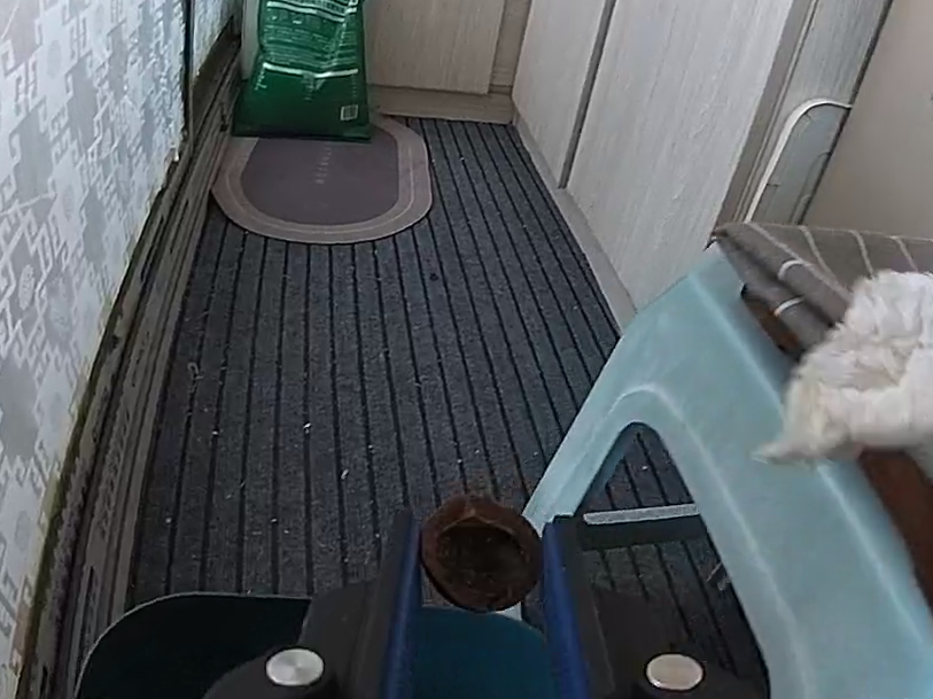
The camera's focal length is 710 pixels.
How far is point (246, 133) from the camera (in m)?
1.258
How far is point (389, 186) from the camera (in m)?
1.201
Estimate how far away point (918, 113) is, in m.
0.495
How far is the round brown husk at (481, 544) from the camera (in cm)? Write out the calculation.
Actual size ≈ 2.0 cm
Edge pixels: (481, 498), (481, 612)
Apparent size = 612 − 498 = 114 px
Depth = focal length × actual size ÷ apparent size = 710 × 2.0 ÷ 114 = 12.5 cm
